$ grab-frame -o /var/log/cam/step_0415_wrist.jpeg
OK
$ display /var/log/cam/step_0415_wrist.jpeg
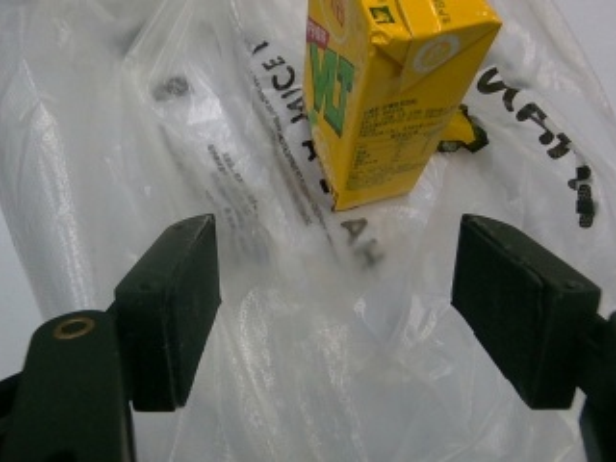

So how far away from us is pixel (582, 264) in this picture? 17.5 cm
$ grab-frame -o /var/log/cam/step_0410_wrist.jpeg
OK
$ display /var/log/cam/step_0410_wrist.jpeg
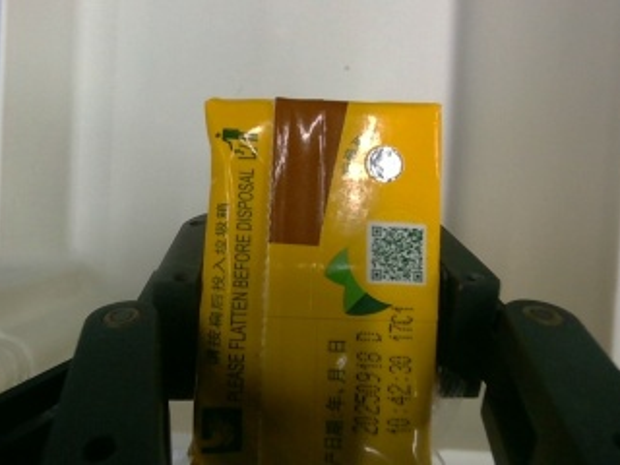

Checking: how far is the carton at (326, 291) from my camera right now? 7.3 cm
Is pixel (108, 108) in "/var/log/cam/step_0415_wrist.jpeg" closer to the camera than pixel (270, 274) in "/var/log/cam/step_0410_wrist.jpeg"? nope
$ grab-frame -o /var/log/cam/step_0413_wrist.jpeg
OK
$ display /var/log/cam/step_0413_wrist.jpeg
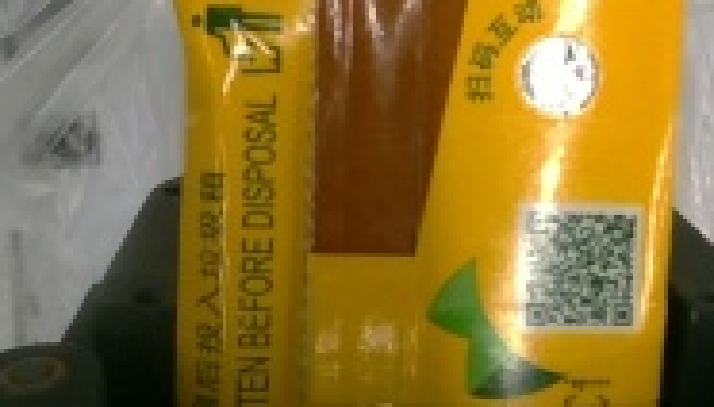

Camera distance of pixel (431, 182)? 7.0 cm
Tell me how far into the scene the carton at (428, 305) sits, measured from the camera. 7.0 cm
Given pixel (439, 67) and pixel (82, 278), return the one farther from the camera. pixel (82, 278)
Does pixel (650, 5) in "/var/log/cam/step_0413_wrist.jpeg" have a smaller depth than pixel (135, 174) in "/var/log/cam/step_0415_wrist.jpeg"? yep
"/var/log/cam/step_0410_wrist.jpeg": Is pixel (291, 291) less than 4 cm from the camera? nope
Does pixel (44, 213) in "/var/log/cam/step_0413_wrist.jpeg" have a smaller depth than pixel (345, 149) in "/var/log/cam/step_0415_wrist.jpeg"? nope
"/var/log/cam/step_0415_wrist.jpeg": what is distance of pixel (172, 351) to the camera 7.2 cm
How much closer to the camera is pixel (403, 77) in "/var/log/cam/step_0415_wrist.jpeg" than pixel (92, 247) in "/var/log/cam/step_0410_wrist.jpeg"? 5.6 cm
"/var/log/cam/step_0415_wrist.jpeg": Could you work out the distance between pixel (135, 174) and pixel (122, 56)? 6.9 cm
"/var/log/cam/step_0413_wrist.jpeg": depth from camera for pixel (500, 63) 7.0 cm
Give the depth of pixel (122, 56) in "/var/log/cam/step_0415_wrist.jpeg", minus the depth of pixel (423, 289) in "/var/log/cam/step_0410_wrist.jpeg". 14.3 cm
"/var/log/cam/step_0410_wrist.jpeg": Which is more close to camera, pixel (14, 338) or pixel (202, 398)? pixel (202, 398)
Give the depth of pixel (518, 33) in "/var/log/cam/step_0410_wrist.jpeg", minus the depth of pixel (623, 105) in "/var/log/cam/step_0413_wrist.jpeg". 11.6 cm
